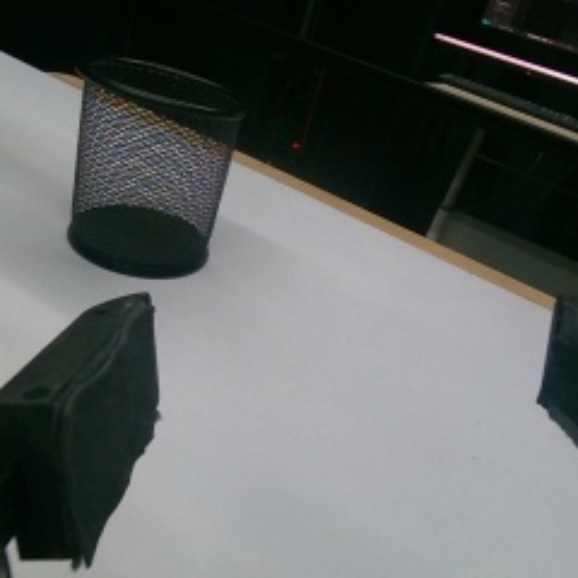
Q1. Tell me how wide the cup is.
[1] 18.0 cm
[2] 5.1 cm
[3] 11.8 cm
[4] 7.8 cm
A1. 4

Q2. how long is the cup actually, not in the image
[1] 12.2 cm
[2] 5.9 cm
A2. 1

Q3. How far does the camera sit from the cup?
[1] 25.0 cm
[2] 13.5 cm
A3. 1

